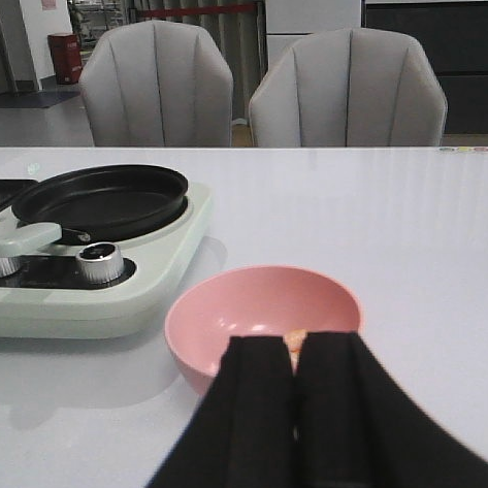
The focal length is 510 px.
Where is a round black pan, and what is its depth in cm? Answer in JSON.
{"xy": [119, 201], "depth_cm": 53.9}
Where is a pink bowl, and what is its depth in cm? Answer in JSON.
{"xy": [255, 299], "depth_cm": 39.2}
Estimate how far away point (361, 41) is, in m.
1.297
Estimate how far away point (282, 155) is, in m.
0.868
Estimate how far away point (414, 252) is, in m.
0.542
